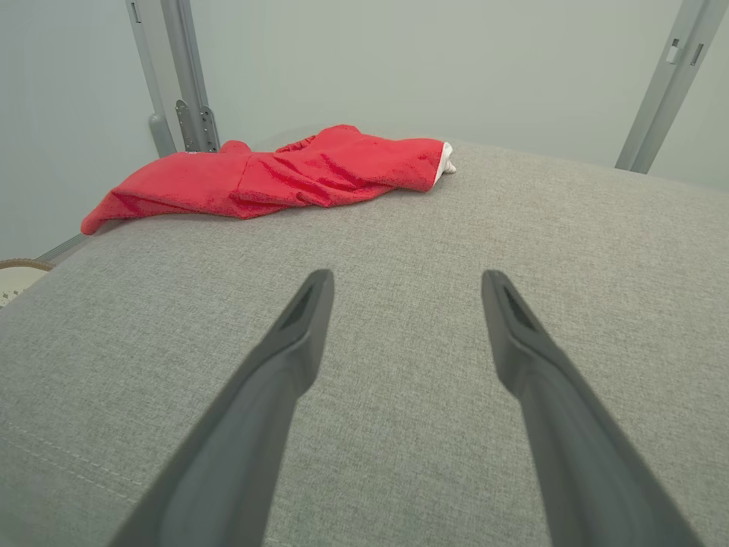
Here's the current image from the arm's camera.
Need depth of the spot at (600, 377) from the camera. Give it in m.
0.196
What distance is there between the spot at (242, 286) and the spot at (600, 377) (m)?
0.222
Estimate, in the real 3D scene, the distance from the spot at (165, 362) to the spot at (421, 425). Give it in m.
0.141
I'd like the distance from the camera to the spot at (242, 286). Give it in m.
0.250
